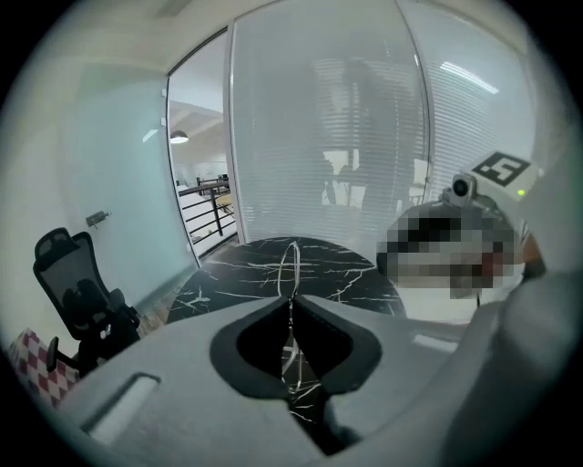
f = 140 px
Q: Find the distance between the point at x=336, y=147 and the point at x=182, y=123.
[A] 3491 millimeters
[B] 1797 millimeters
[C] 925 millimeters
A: [A] 3491 millimeters
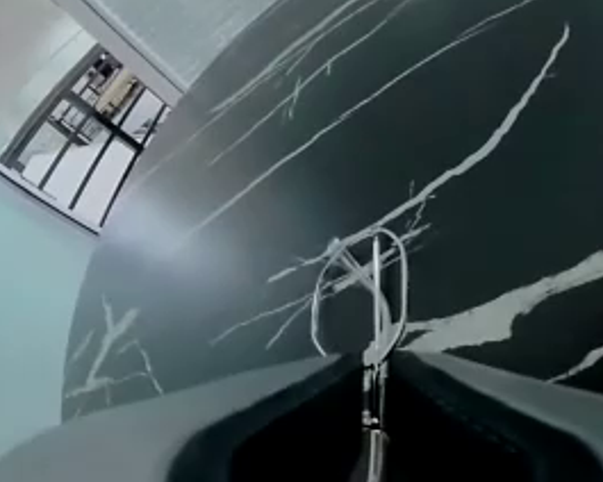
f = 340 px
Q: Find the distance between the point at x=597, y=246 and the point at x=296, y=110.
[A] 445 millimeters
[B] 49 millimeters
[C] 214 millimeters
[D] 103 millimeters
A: [C] 214 millimeters
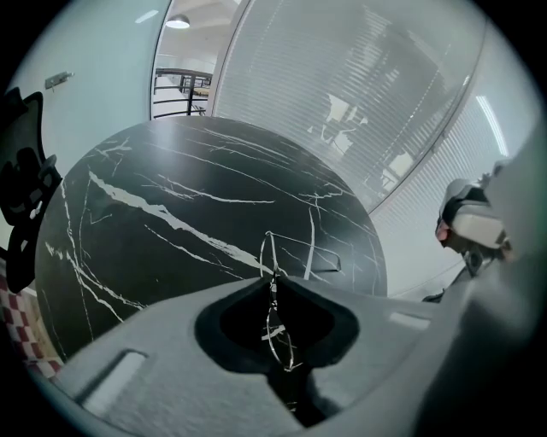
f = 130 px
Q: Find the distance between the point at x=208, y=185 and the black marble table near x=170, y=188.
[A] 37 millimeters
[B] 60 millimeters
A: [B] 60 millimeters
